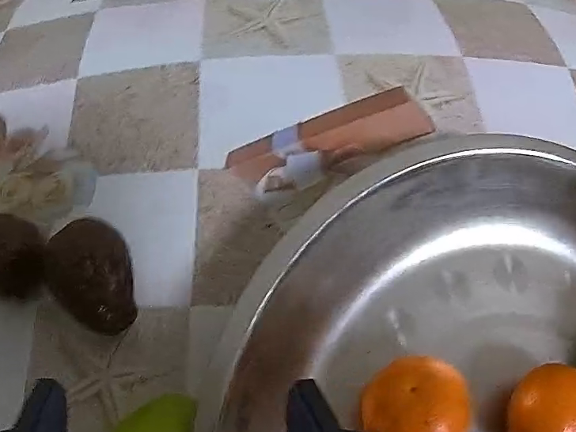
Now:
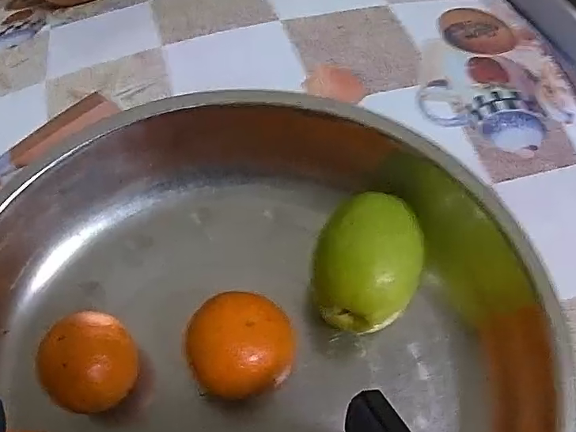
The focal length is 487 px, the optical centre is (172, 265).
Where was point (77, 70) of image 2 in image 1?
[373, 54]
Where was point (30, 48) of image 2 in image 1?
[300, 7]
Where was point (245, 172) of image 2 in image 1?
[554, 230]
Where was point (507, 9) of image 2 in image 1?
out of view
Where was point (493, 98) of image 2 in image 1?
out of view
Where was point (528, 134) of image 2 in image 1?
out of view
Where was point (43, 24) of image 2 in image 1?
out of view
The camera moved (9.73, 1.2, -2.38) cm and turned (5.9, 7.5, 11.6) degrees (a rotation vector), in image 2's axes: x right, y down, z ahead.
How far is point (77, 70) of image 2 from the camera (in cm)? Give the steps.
Same point in image 1: (373, 54)
Lens distortion: too large to triangulate
Estimated depth ~ 24.4 cm
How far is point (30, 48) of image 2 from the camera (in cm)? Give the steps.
Same point in image 1: (300, 7)
Lens distortion: too large to triangulate
Estimated depth ~ 26.8 cm
